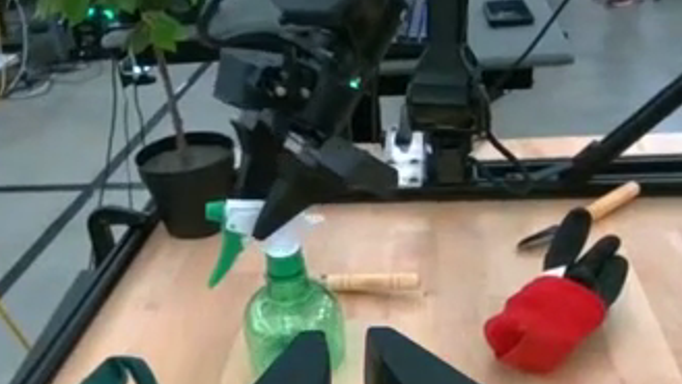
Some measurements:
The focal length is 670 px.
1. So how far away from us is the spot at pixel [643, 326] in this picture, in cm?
Depth: 59.9 centimetres.
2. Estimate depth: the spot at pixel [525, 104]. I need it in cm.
It's about 316.7 centimetres away.
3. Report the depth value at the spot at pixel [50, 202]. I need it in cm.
I'd say 287.5 centimetres.
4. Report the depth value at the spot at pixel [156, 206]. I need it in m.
Depth: 0.793 metres.
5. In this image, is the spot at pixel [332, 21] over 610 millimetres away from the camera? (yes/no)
No.
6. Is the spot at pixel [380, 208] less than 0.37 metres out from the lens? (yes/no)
No.
